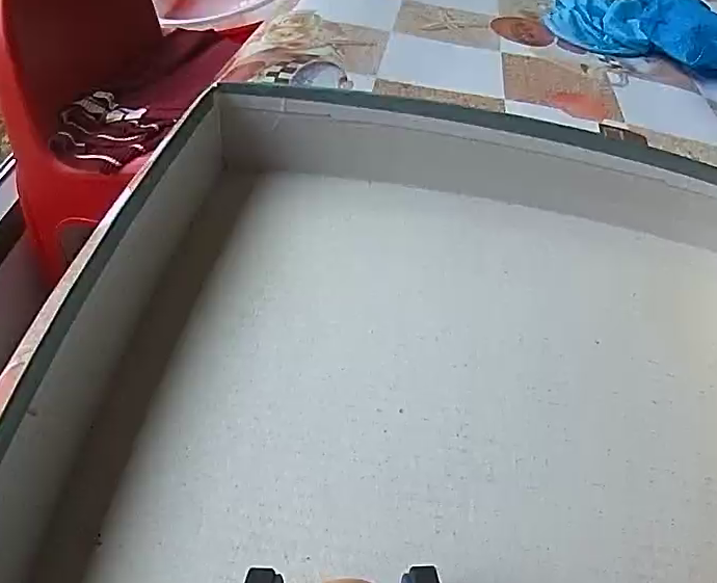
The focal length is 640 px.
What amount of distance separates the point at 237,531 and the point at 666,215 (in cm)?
18.4

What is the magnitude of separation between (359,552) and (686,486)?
0.292ft

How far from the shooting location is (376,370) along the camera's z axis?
17.0 cm

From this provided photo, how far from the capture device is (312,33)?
340 millimetres

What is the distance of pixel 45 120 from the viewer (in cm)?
74.0

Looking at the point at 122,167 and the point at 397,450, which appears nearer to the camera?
the point at 397,450

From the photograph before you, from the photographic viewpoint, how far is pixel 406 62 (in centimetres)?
32.4

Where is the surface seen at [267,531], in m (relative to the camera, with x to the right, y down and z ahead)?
(-0.021, 0.053, 0.135)

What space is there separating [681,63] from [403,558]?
1.227 ft

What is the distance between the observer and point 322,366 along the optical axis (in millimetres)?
171

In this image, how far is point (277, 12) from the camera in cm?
38.4

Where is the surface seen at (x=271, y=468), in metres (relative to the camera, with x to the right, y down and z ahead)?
(-0.021, 0.042, 0.148)

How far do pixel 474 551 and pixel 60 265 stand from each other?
34.14 inches

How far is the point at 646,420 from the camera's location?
0.163 meters

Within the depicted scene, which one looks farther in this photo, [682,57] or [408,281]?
[682,57]

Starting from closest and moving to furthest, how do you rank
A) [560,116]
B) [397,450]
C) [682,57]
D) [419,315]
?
[397,450]
[419,315]
[560,116]
[682,57]

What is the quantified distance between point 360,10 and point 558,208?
0.218 meters

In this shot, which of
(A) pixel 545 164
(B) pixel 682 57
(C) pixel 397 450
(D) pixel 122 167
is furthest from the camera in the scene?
(D) pixel 122 167

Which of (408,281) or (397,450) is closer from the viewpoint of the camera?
(397,450)

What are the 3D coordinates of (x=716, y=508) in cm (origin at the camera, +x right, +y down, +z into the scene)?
(9.5, 5.3, 14.3)

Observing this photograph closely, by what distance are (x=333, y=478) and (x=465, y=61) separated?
259 millimetres

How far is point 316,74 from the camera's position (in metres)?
0.305

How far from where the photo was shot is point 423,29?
0.361 meters
